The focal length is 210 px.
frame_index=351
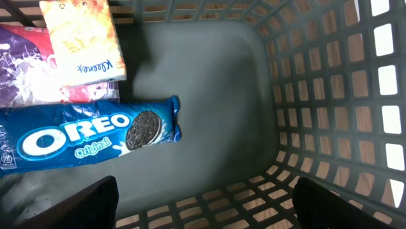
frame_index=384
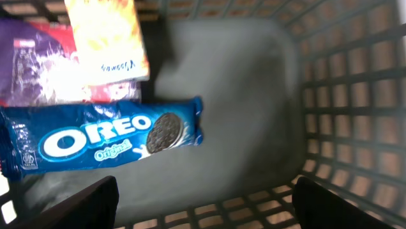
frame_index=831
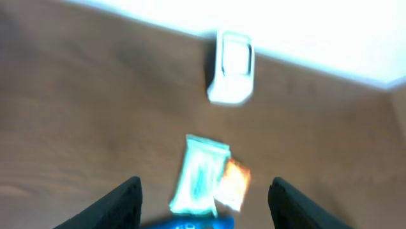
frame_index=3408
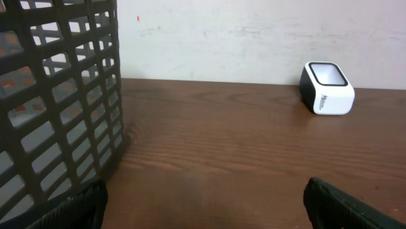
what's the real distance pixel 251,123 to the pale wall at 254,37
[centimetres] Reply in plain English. Straight line: 24.6 cm.
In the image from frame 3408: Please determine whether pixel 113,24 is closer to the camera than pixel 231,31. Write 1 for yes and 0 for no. 1
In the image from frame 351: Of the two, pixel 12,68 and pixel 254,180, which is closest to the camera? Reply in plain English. I'd say pixel 12,68.
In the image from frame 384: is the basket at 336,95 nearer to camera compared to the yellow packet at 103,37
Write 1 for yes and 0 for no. 0
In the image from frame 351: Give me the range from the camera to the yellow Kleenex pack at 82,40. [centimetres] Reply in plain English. Estimated at 17.4 cm.
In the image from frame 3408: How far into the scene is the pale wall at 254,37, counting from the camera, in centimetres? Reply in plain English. About 54.0 cm from the camera.
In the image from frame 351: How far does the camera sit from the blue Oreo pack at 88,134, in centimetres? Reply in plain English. Depth: 19.3 cm.
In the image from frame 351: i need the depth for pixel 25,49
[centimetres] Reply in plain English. 18.2 cm from the camera.
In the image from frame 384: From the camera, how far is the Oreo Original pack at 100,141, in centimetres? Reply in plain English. 18.1 cm.
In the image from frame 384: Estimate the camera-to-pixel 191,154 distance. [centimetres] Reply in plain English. Maybe 26.6 cm.
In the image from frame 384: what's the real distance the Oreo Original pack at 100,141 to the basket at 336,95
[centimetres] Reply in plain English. Somewhere around 25.9 cm.
